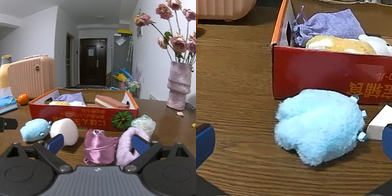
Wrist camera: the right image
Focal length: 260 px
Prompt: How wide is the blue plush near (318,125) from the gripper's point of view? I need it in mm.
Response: roughly 81 mm

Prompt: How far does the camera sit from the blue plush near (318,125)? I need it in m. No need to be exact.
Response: That's 0.23 m.

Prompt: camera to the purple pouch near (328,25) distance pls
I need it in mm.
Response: 434 mm from the camera.

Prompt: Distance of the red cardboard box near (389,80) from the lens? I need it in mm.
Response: That's 294 mm.

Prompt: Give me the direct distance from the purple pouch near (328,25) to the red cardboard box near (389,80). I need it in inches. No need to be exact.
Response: roughly 7 in

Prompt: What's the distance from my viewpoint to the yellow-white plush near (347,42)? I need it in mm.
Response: Estimated at 335 mm.

